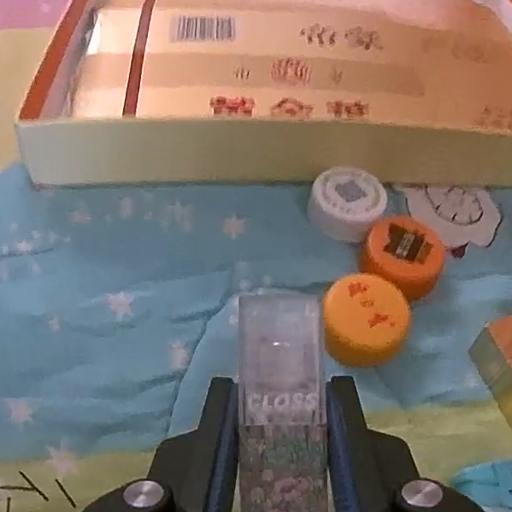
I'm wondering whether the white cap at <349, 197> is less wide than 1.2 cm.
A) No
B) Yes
A
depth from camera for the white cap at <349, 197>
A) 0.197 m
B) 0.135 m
A
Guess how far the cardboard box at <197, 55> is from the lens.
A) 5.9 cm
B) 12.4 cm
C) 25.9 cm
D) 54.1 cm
C
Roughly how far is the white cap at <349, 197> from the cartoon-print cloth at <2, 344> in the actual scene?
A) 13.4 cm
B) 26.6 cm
A
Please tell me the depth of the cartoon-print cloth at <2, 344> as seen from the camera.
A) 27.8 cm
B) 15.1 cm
B
